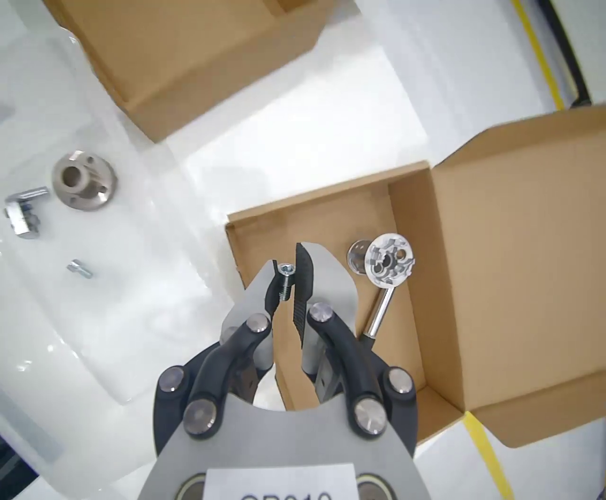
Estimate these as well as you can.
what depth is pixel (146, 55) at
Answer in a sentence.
Pixel (146, 55) is at a depth of 218 mm.
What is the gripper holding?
A small silver screw
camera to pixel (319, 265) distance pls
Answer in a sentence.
From the look of it, pixel (319, 265) is 103 mm from the camera.
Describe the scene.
A two-fingered gripper reaches over an open cardboard box on a white surface, with a small screw between its fingertips. The box holds a shiny metal part with a round, holed face and a rod-like piece. More metal parts lie to the left on a translucent surface, and another cardboard box is at the top.
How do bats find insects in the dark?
Many bats use echolocation, making high-pitched calls and listening for the echoes.
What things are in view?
Cardboard boxes, metal parts, screws, a gripper, yellow strips
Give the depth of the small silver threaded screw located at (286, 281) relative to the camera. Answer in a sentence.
Seen from the camera, the small silver threaded screw located at (286, 281) lies at a depth of 118 mm.
